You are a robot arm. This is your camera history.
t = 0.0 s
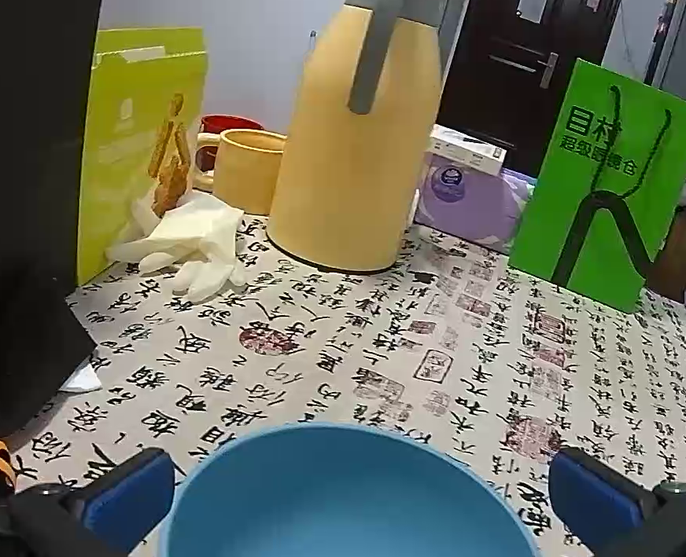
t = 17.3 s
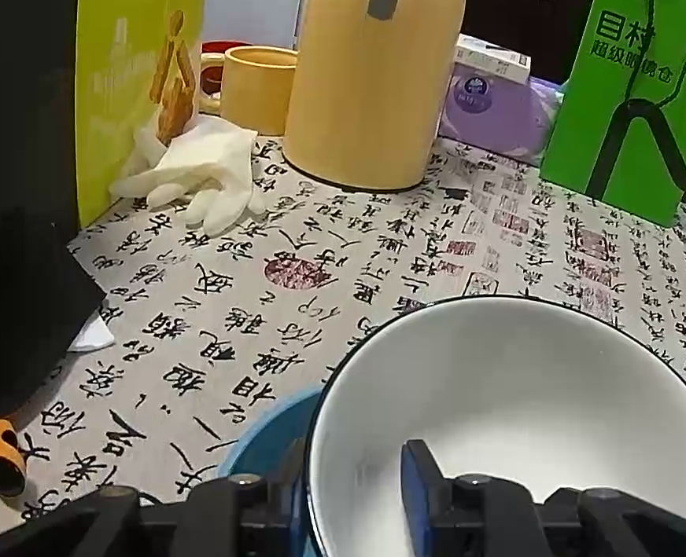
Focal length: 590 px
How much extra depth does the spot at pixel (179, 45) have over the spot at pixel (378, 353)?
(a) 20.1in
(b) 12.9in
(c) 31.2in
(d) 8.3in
(b)
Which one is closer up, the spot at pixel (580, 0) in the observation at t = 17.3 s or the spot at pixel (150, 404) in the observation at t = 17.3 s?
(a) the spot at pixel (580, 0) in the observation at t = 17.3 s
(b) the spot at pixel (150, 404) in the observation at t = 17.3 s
(b)
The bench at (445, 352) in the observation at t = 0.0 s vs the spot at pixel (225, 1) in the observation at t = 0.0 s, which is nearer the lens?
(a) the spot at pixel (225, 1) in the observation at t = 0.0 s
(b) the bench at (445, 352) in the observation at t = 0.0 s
(b)
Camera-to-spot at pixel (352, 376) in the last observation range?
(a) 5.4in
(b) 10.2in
(a)
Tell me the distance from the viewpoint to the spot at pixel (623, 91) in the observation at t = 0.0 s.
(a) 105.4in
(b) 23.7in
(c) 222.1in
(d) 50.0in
(b)
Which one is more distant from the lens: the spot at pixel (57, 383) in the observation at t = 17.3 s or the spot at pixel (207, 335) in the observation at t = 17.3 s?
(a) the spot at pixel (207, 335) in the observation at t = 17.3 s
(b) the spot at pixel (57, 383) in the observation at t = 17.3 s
(a)
